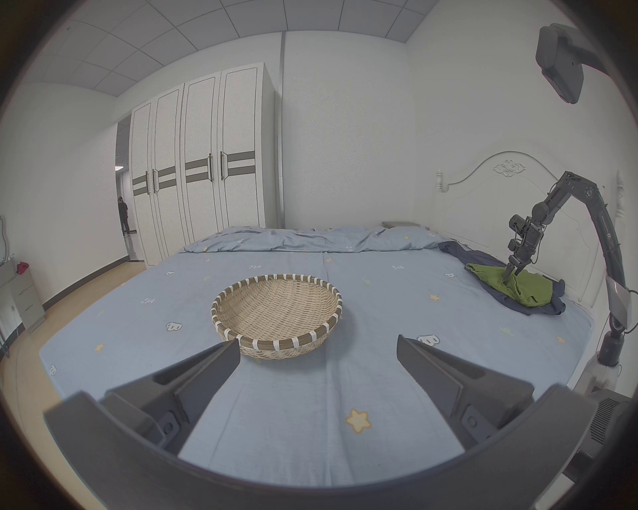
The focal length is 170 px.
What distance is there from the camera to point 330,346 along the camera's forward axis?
0.32 metres

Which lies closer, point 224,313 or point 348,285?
point 224,313

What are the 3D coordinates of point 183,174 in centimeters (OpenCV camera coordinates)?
(-121.2, -72.6, 120.4)

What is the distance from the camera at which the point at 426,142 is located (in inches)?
55.21

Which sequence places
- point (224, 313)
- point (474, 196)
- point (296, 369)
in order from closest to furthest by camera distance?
point (296, 369), point (224, 313), point (474, 196)

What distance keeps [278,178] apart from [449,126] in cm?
170.0

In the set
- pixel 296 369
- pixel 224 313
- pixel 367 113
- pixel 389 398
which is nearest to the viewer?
pixel 389 398

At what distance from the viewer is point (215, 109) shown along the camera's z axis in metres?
1.03

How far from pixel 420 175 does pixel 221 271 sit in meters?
2.04

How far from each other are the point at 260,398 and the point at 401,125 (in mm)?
2411

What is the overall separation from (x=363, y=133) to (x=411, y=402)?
2135mm

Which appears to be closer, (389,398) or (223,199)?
(389,398)

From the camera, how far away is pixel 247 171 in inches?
49.22

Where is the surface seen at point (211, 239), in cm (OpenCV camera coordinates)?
(-70.1, -10.2, 101.7)

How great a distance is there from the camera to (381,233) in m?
1.03

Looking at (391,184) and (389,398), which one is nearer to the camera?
(389,398)

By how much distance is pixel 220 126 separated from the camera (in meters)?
1.10

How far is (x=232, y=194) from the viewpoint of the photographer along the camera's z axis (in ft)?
4.28

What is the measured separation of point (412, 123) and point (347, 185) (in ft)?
3.68

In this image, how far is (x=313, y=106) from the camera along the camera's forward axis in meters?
1.50

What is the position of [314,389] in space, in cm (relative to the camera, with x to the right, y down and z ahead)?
(-0.7, 21.3, 23.0)

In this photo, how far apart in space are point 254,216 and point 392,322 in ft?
4.35

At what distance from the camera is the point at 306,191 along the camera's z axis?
1.81 m
